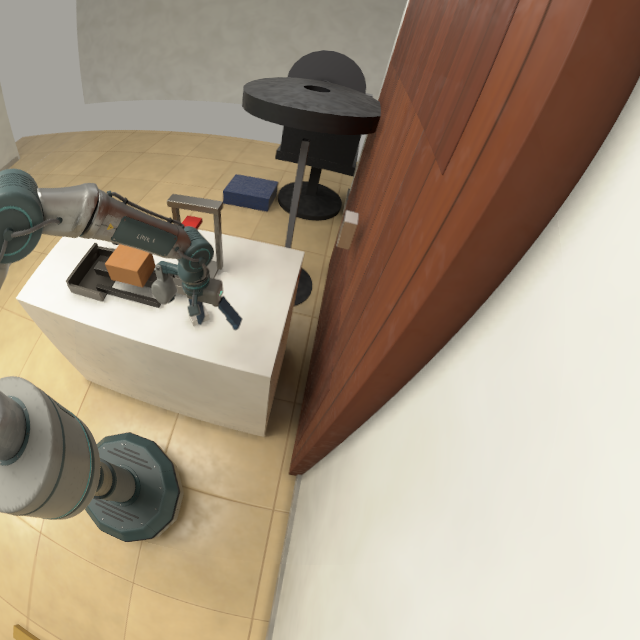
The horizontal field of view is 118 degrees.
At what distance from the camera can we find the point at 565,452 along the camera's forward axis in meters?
0.14

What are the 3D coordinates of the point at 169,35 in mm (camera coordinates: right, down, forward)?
(-2475, -4678, 3163)

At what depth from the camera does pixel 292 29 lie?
3170mm

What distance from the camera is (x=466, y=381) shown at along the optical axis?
28.5 centimetres

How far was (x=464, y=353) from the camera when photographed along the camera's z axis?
0.30m

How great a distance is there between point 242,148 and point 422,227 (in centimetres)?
362.8

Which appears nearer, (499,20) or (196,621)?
(499,20)

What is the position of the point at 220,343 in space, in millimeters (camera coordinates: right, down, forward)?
(-309, 73, 932)

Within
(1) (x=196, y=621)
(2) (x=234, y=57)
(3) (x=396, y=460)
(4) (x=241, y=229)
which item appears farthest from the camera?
(2) (x=234, y=57)

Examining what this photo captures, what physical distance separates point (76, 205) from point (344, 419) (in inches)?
23.66

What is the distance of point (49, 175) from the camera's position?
2.50 meters

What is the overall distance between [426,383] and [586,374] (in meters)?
0.24

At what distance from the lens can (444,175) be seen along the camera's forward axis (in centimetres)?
29.9

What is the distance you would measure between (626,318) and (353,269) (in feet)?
2.56

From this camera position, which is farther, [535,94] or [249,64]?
[249,64]

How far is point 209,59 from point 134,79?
1.62 meters

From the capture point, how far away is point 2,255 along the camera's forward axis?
24.1 cm

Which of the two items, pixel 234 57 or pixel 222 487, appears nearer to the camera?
pixel 222 487

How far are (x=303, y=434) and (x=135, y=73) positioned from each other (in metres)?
6.41

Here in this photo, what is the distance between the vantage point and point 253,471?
141.4cm

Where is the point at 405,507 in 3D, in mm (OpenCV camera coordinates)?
(105, 230, 325)

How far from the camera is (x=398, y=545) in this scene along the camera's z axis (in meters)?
0.30

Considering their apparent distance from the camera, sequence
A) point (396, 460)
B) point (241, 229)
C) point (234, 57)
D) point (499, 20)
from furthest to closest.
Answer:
point (234, 57) > point (241, 229) > point (396, 460) > point (499, 20)
